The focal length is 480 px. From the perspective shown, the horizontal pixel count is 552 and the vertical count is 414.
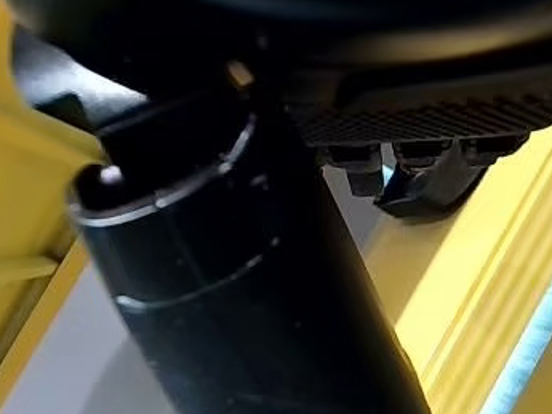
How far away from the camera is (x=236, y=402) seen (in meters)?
0.064

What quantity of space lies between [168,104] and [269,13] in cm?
1.6

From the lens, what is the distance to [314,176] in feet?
0.209

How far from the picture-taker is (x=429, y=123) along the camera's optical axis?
0.071 m

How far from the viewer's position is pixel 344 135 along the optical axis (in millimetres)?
76

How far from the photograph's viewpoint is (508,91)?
0.203 feet

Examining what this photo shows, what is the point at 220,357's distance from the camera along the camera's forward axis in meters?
0.062

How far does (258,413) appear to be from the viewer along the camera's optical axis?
0.064m

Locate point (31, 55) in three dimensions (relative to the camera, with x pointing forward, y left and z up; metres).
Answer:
(0.063, 0.027, 0.017)

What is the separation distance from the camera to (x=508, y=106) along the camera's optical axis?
0.217 feet

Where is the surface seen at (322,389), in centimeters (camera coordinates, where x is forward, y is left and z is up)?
(6.3, -0.6, -2.5)

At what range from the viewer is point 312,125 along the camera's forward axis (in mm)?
73

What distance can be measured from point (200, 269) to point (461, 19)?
0.130ft

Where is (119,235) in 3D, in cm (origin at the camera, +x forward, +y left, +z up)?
(5.9, 1.7, -0.3)

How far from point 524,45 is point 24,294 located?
2.588 ft
